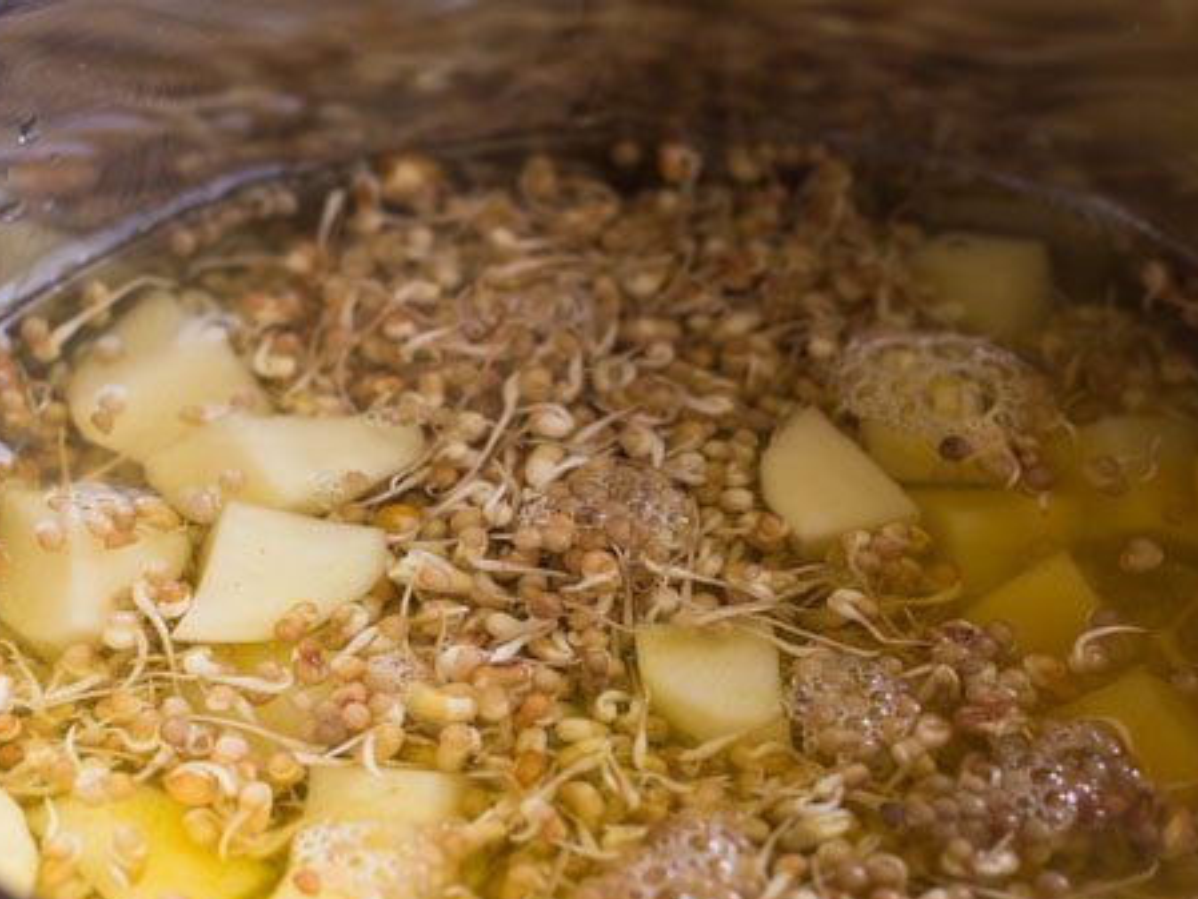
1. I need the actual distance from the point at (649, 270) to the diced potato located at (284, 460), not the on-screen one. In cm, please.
6.2 centimeters
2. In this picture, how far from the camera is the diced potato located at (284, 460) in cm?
39.6 centimeters
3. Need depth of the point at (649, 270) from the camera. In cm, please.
42.8 centimeters
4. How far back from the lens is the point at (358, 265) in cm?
42.8 centimeters
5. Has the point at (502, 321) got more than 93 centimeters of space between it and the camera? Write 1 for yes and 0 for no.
0
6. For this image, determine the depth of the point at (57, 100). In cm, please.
40.7 centimeters
